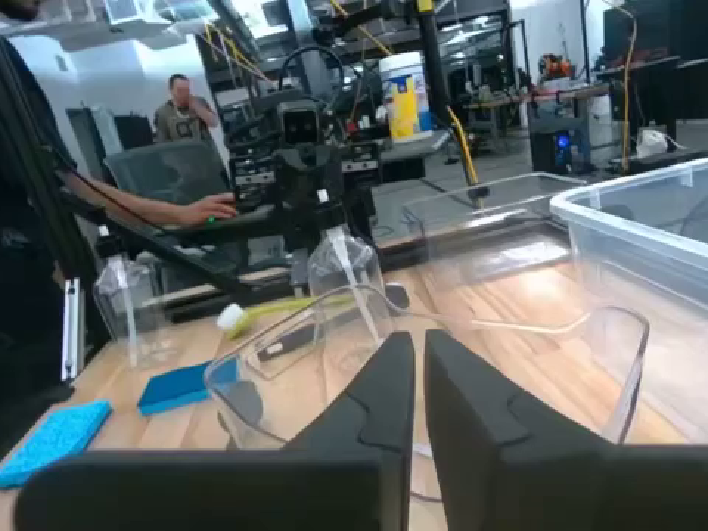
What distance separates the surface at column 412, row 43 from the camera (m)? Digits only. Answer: 1.372
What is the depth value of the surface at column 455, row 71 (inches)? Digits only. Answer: 226.7
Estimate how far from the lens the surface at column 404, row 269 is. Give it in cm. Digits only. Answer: 76.1
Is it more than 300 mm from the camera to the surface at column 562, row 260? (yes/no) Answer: yes
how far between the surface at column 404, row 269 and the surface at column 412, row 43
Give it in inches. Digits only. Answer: 35.2
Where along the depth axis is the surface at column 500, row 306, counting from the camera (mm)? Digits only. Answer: 566
